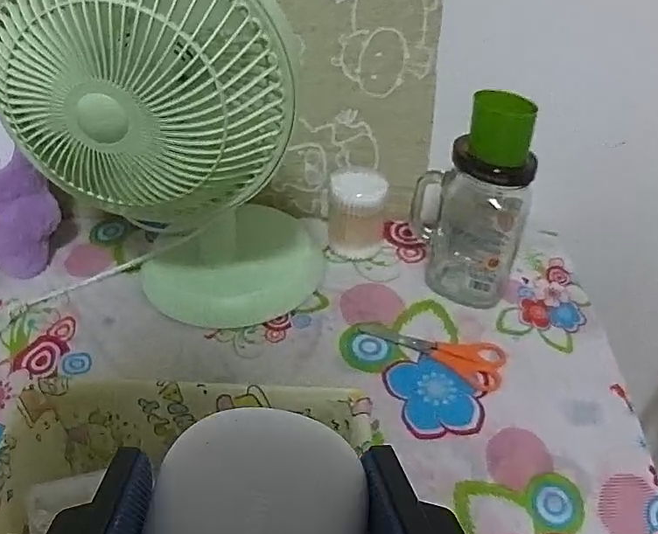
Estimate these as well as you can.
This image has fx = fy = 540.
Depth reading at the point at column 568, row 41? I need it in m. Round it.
0.47 meters
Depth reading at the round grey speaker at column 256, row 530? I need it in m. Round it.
0.10 meters
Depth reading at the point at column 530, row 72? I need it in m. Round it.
0.50 meters
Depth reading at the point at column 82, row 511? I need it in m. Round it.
0.08 meters
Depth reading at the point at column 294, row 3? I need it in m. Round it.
0.46 meters
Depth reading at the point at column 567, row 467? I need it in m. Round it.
0.35 meters
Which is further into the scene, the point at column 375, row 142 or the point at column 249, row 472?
the point at column 375, row 142
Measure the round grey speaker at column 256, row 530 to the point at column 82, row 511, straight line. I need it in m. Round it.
0.03 meters
